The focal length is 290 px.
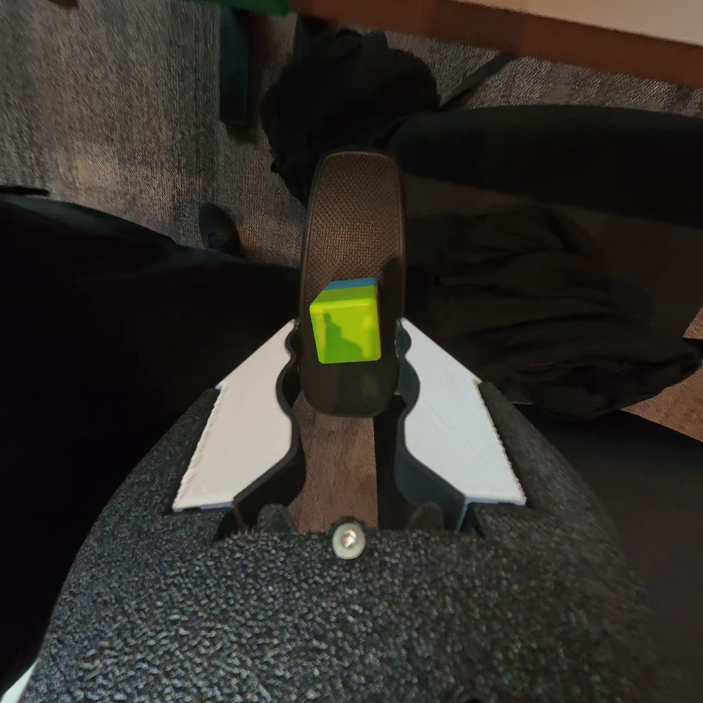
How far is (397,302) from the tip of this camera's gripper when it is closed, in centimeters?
11.4

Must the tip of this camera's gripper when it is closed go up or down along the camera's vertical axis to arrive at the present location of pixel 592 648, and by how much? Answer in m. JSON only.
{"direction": "down", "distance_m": 0.055}

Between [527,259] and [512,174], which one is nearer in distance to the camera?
[527,259]

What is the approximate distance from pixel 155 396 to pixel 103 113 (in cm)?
108.2

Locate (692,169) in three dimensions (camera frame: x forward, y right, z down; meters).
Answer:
(0.393, 0.455, -0.242)

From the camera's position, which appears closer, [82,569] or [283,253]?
[82,569]

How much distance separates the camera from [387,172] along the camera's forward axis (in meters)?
0.230

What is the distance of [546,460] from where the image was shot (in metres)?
0.070

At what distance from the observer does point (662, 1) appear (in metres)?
0.137

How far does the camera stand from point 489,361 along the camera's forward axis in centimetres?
37.0

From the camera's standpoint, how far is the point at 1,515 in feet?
0.437

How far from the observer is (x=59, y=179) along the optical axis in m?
0.901

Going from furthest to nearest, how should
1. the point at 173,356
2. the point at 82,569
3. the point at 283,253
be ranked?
the point at 283,253 → the point at 173,356 → the point at 82,569

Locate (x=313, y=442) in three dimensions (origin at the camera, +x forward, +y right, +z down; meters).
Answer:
(1.180, -0.150, 0.364)

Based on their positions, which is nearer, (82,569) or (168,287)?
(82,569)

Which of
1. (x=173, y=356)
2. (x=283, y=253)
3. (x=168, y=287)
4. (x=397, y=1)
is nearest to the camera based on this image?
(x=397, y=1)

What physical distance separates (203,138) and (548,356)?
3.322ft

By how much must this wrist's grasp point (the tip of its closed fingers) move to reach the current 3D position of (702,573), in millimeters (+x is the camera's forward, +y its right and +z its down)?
(118, 322, 218)

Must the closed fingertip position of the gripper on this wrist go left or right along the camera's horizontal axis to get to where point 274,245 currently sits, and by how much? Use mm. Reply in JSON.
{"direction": "left", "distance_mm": 241}

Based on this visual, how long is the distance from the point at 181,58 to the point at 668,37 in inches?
41.85

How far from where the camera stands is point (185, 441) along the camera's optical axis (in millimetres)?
74

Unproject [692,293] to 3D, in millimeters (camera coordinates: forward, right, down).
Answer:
(437, 506, -87)

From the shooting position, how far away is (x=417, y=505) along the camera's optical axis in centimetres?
7.5

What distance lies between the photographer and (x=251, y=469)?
68 millimetres

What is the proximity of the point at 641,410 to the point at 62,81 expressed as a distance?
2031 millimetres

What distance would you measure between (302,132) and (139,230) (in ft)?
0.946

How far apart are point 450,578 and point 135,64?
1.235 meters
